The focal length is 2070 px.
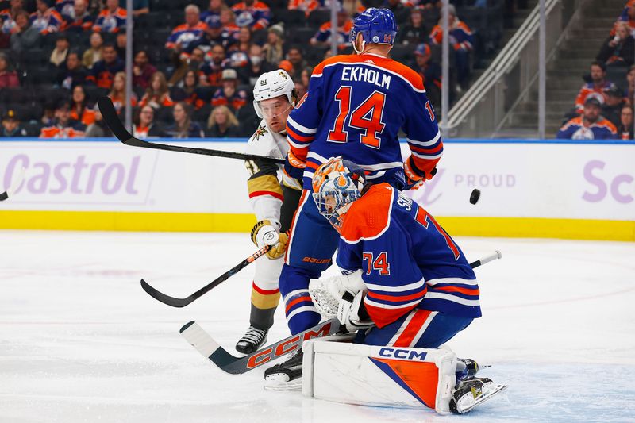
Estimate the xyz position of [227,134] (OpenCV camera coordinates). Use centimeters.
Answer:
(-75, -64, 1716)

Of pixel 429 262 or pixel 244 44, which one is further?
pixel 244 44

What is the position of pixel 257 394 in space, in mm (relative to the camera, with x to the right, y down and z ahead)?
(-189, 579, 6527)

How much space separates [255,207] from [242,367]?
1.01 meters

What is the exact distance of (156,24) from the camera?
18.4 m

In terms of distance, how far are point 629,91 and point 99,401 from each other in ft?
31.7

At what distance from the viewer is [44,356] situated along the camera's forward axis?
7664mm

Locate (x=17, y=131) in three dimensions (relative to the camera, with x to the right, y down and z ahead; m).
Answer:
(-2.57, -0.69, 17.72)

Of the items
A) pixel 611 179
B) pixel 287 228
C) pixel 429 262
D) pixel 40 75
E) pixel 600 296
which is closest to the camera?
pixel 429 262

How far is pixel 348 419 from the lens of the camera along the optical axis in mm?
5875

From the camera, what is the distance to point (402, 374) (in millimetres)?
6008

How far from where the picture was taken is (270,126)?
25.1ft

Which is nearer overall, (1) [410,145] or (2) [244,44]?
(1) [410,145]

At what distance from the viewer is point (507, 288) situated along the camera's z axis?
36.7 feet

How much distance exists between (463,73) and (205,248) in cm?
294

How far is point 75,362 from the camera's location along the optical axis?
7.50 metres

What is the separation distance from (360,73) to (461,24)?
1000 centimetres

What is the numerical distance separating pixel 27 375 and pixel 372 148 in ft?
4.70

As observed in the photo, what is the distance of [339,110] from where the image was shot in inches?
264

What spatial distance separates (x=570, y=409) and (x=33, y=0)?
13.4 meters

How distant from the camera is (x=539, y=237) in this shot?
629 inches

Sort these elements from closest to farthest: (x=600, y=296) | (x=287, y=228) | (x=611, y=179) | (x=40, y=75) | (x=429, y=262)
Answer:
(x=429, y=262) → (x=287, y=228) → (x=600, y=296) → (x=611, y=179) → (x=40, y=75)
